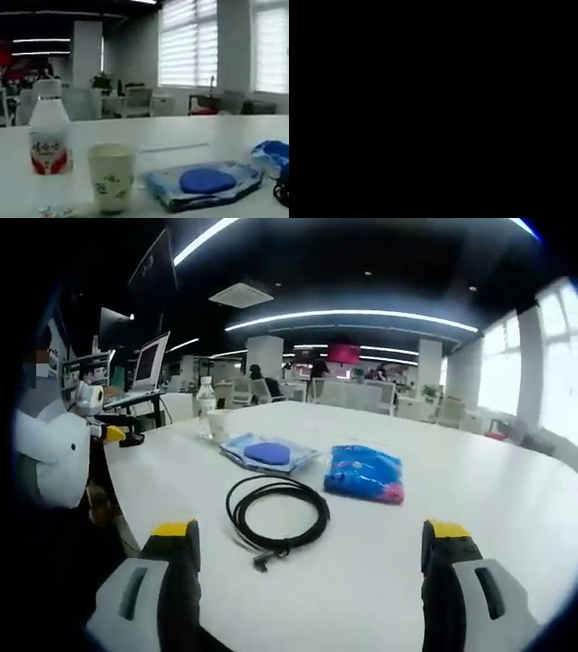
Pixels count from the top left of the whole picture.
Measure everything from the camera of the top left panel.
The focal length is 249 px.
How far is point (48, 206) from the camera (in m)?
0.299
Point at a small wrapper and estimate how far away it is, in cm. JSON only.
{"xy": [56, 212], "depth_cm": 30.5}
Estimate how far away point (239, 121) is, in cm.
118.2
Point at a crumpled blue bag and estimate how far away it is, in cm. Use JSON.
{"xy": [277, 157], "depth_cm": 48.3}
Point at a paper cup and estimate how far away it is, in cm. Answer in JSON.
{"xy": [112, 177], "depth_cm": 30.9}
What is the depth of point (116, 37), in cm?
600.2
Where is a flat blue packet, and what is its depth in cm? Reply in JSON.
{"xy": [203, 184], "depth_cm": 40.0}
